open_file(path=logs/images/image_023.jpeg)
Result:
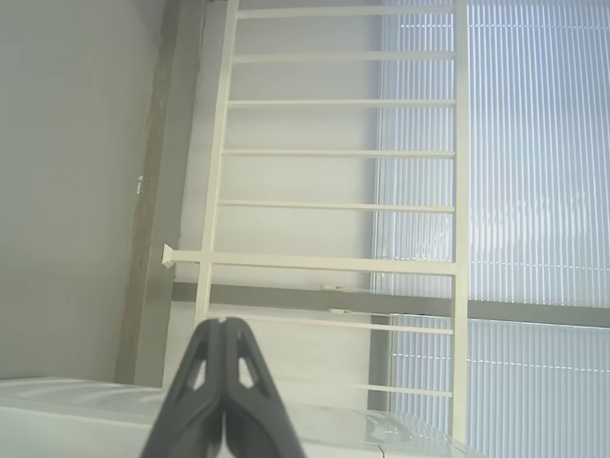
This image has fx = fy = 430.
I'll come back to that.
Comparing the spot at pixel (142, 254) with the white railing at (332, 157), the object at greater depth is the white railing at (332, 157).
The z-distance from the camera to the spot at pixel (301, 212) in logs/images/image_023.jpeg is 45.5 inches.
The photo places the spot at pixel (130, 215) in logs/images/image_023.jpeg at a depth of 41.5 inches.
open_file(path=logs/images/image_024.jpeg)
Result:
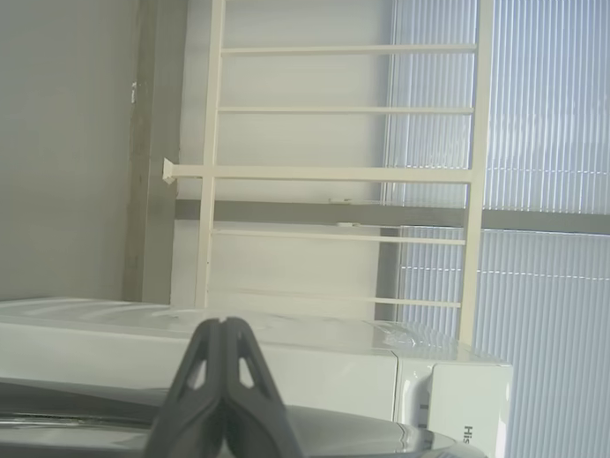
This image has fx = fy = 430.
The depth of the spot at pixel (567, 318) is 44.9 inches.
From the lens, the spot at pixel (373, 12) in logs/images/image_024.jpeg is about 43.6 inches away.
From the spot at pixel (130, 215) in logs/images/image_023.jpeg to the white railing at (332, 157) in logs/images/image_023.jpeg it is 21.6 inches.
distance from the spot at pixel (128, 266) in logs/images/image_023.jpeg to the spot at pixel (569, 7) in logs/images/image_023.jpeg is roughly 55.6 inches
